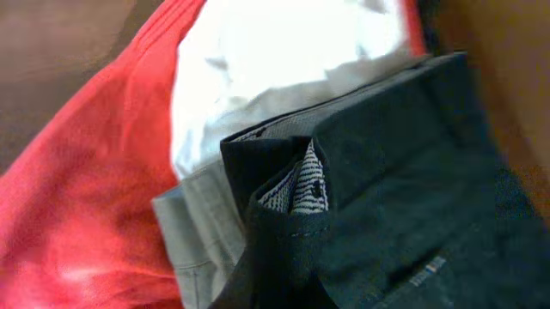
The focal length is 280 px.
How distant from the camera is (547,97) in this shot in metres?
0.27

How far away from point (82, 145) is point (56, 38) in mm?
73

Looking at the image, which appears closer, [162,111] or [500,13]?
[162,111]

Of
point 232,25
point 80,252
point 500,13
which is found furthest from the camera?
point 500,13

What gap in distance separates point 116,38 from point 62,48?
0.03 metres

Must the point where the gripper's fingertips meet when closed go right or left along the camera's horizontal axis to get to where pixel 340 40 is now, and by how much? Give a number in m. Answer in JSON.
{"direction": "right", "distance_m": 0.044}

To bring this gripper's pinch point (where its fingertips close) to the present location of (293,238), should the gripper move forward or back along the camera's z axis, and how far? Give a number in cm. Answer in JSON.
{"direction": "back", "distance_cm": 2.8}

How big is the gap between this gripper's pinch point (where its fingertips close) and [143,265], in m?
0.08

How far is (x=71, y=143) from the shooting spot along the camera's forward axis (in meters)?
0.14

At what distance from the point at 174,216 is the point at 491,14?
0.36 m

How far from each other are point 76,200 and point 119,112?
0.05 metres

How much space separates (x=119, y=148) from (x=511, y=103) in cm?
37.3

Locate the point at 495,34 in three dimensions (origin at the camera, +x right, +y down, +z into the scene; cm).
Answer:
(23.4, -12.5, 29.0)

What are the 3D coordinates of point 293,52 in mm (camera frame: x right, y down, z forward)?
(13, -61, 167)

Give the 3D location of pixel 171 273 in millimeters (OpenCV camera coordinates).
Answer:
(-51, 61, 140)

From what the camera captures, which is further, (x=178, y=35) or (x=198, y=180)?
(x=178, y=35)

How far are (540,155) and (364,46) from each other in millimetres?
254

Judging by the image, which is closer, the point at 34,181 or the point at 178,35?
the point at 34,181

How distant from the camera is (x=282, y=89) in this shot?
16.5cm

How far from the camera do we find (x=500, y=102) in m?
0.29

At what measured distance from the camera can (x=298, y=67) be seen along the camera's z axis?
0.556ft

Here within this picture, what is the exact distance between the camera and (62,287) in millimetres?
130

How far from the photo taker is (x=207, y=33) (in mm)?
159

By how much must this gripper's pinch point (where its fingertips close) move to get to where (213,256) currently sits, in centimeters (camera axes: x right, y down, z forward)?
(-2.8, 1.4, 3.7)

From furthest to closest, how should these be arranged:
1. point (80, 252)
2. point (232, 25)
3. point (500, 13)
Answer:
point (500, 13) > point (232, 25) > point (80, 252)

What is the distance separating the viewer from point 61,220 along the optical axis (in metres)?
0.13

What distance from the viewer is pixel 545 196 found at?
28.3cm
